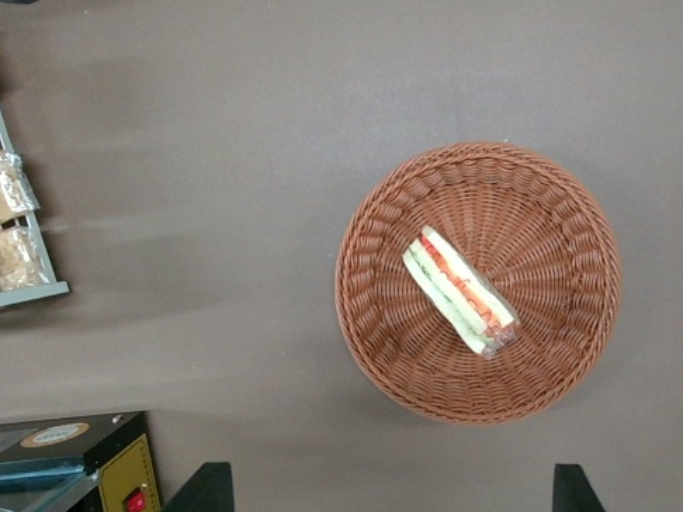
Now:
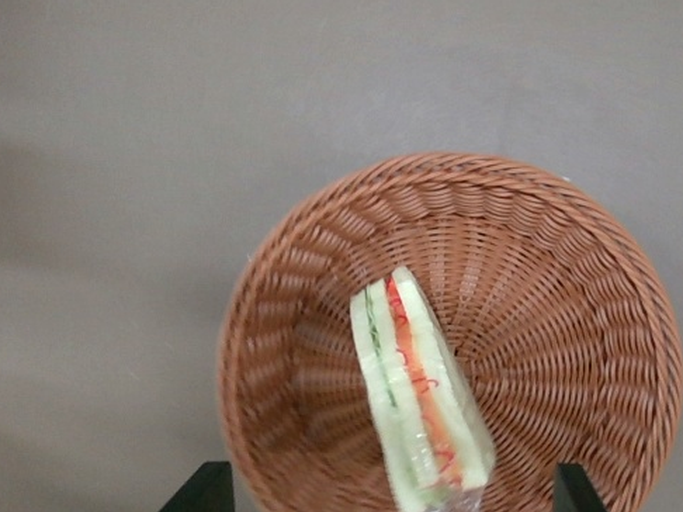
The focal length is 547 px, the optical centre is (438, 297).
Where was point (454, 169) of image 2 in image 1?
[437, 158]
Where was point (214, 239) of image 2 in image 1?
[306, 252]
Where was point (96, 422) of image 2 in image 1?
[271, 390]
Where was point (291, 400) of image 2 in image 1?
[386, 332]
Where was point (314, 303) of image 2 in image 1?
[380, 268]
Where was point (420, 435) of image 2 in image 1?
[469, 309]
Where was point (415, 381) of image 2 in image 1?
[456, 284]
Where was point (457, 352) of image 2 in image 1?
[476, 266]
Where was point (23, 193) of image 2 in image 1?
[184, 264]
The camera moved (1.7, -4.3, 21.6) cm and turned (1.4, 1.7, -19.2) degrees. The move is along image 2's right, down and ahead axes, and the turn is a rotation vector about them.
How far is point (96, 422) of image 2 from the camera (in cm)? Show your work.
Same point in image 1: (271, 390)
Lens distortion: small
Without the rotation = (271, 390) rotated by (-1.4, -1.7, 19.2) degrees = (229, 341)
Parallax in x = 229 − 96 = 133 px
Pixels from centre = 229 − 438 = -209 px
Depth = (focal length × move right − pixels from centre × move ahead) / parallax = (547 × 1.7 − (-209) × 21.6) / 133 = (929.9 − (-4514.4)) / 133 = 5444.3 / 133 = 40.9 cm
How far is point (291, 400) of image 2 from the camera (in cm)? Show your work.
Same point in image 1: (386, 332)
Lens distortion: small
Without the rotation = (386, 332) rotated by (-1.4, -1.7, 19.2) degrees = (359, 323)
Parallax in y = 323 − 400 = -77 px
Pixels from centre = 323 − 297 = 26 px
Depth = (focal length × move down − pixels from centre × move ahead) / parallax = (547 × (-4.3) − 26 × 21.6) / (-77) = (-2352.1 − 561.6) / (-77) = -2913.7 / (-77) = 37.8 cm
